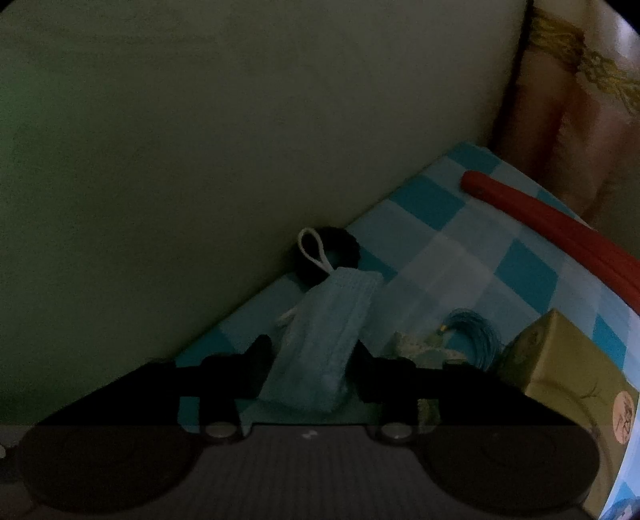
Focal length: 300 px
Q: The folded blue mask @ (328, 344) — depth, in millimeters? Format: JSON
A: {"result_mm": 135}
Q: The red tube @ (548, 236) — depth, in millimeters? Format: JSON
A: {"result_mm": 210}
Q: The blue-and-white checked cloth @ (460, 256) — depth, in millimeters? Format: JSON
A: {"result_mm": 202}
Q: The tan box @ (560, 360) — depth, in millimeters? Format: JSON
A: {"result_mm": 94}
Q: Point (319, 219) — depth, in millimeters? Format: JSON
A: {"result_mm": 193}
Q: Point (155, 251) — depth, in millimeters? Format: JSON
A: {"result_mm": 114}
